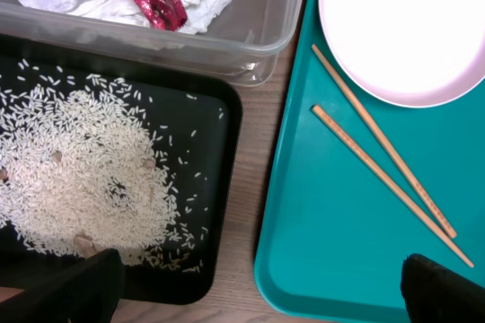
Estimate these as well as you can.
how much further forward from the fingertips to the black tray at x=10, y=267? Roughly 11.2 centimetres.
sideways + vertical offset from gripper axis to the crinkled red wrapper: Left: 7.8 centimetres and up: 7.6 centimetres.
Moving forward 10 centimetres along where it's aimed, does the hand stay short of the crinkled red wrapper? Yes.
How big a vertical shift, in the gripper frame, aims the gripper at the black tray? Down: 11.9 centimetres.
